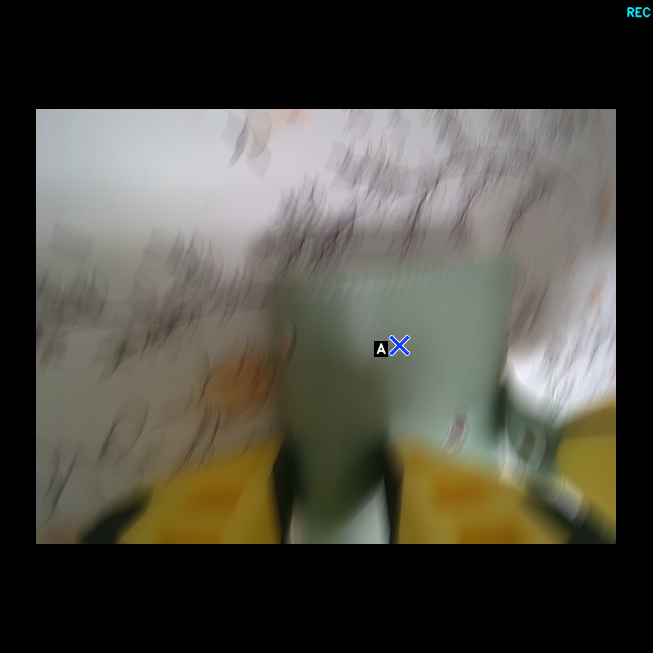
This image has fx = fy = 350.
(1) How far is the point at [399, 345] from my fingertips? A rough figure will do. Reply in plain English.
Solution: Distance from the claw tips to the point at [399, 345] is estimated at 3 cm.
